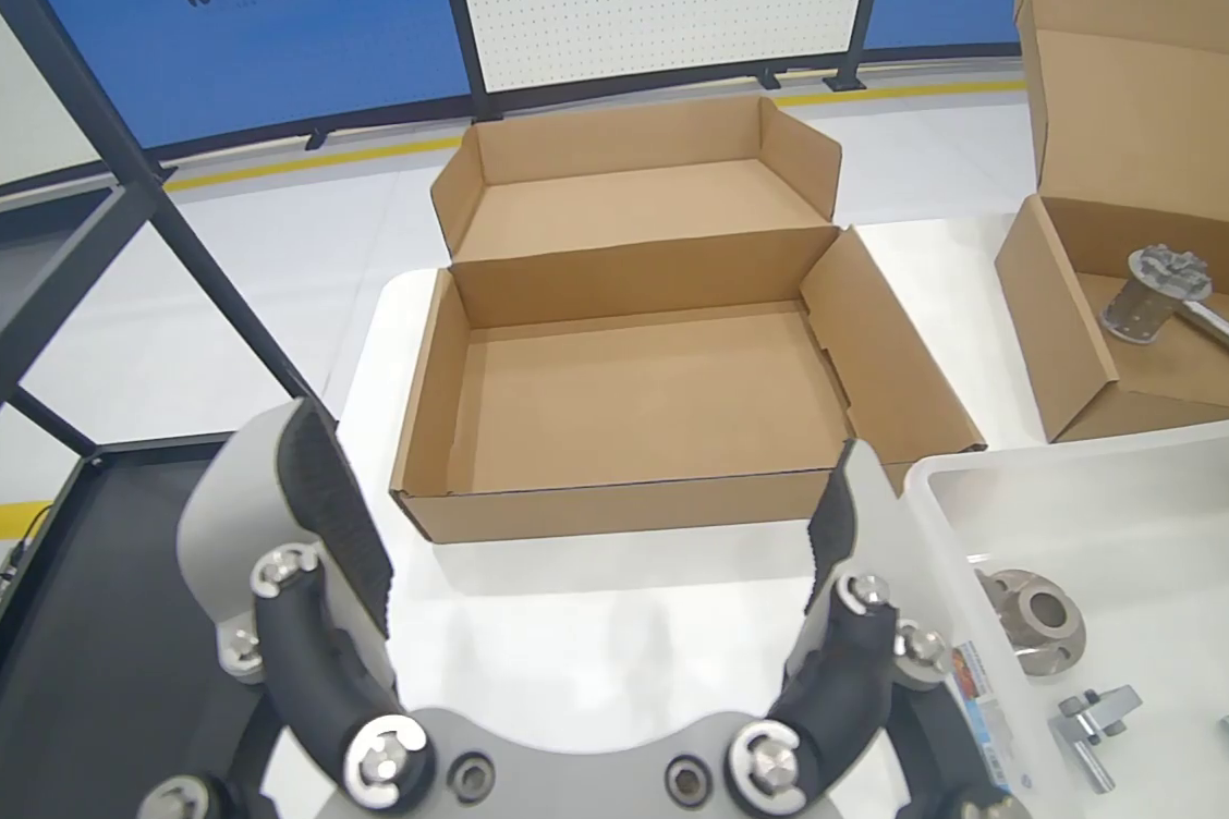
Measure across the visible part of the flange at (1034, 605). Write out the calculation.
Real size ≈ 5.5 cm
Edge pixels: (1016, 569), (1065, 669)
Apparent size = √((1065 - 1016)² + (669 - 569)²) = 111 px
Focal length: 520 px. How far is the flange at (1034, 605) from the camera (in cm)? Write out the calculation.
Depth = focal length × real size / apparent size = 520 × 5.5 / 111 = 25.8 cm
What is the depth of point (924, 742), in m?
0.074
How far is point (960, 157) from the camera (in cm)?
161.5
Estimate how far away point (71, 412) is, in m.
1.224
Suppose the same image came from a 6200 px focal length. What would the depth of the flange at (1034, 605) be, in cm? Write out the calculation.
Depth = focal length × real size / apparent size = 6200 × 5.5 / 111 = 307.2 cm
